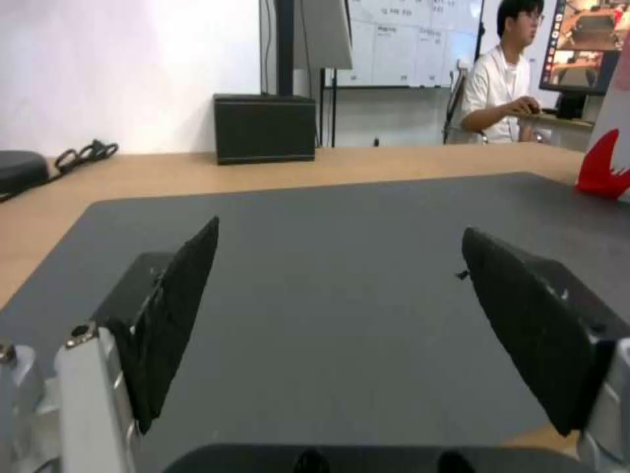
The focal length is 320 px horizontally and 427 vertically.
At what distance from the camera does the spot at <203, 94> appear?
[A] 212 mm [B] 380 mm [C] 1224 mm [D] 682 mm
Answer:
[D] 682 mm
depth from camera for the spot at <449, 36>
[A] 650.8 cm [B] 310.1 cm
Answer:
[B] 310.1 cm
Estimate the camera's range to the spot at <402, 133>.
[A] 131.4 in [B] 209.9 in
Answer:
[A] 131.4 in
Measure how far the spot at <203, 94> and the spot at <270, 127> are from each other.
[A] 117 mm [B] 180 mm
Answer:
[B] 180 mm
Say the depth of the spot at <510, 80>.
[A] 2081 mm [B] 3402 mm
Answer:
[A] 2081 mm
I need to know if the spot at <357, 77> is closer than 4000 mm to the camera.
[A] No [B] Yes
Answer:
[B] Yes
